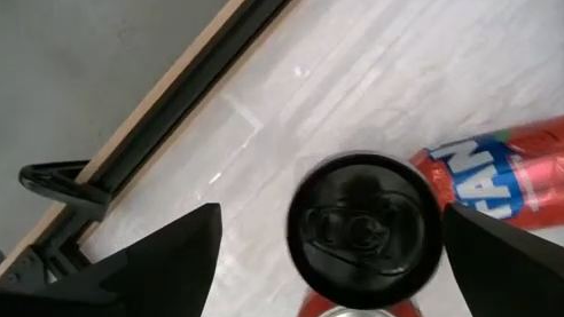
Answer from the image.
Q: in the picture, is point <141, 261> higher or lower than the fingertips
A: Lower.
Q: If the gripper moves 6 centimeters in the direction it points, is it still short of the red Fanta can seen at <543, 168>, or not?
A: Yes.
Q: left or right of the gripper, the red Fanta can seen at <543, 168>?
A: Right.
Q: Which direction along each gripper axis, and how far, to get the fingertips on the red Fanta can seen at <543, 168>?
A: Right: 12.9 centimeters / down: 2.3 centimeters / forward: 9.4 centimeters.
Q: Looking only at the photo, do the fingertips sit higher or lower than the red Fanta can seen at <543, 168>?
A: Lower.
